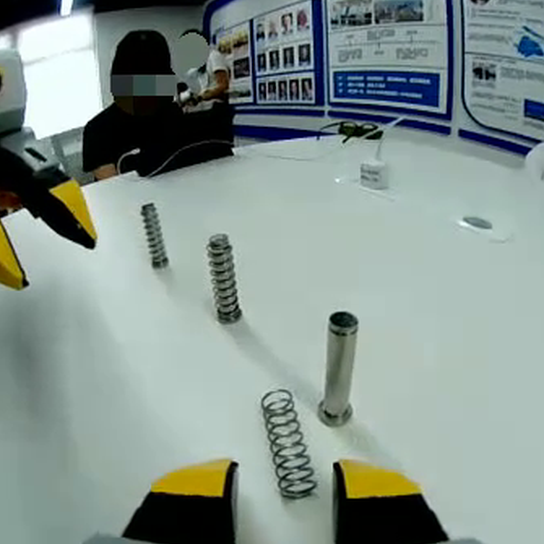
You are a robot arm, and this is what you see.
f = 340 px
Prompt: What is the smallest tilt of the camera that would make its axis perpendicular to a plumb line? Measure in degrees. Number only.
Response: 29

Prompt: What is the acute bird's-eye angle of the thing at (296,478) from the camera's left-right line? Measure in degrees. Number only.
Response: 81

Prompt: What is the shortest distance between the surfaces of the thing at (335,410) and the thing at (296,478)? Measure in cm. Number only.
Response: 1

